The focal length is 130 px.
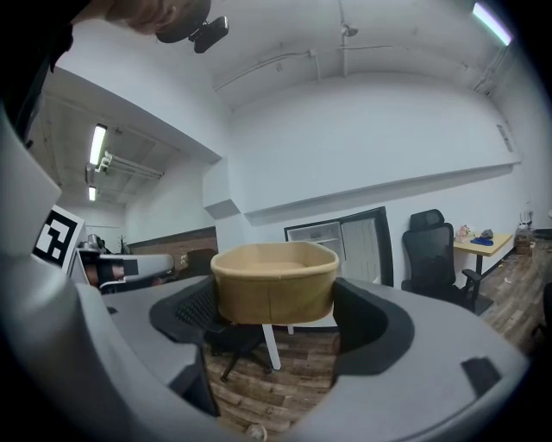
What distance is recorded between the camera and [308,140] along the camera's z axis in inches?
48.54

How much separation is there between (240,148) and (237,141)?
134mm

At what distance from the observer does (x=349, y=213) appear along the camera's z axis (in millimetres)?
1198

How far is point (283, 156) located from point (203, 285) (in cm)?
142.7

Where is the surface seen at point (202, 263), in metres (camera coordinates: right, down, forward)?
(-0.673, 0.413, 1.051)

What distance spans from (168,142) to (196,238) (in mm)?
1446

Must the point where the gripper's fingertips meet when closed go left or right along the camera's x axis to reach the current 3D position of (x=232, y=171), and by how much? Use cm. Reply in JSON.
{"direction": "left", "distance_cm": 48.4}

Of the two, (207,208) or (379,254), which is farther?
(207,208)

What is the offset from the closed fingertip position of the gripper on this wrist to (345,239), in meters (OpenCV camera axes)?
(0.426, 0.078, 0.629)

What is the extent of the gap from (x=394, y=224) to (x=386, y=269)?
101.1 cm

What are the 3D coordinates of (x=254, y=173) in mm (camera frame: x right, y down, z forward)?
(-254, -505, 1405)

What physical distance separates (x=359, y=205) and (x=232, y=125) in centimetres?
193.6

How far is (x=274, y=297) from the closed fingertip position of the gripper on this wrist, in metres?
0.04

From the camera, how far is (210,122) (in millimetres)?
1205

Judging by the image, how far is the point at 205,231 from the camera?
180.2 centimetres

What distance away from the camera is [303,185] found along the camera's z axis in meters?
1.22

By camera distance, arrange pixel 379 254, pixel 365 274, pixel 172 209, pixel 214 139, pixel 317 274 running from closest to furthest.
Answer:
pixel 317 274, pixel 379 254, pixel 365 274, pixel 214 139, pixel 172 209

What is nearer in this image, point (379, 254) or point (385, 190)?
point (379, 254)

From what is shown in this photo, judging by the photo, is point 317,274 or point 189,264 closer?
point 317,274

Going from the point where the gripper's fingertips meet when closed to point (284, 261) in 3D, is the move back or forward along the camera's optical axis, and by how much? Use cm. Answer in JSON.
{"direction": "forward", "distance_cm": 3.4}

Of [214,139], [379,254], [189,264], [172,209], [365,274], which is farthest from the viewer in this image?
[172,209]

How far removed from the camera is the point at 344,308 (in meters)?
0.07

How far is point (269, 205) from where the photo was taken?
4.315ft

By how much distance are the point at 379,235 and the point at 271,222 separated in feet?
3.74

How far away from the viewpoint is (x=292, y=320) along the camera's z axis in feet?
0.23

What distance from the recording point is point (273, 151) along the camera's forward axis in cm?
134.8

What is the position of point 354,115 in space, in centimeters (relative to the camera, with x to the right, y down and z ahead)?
(85.7, -112.7, 107.8)
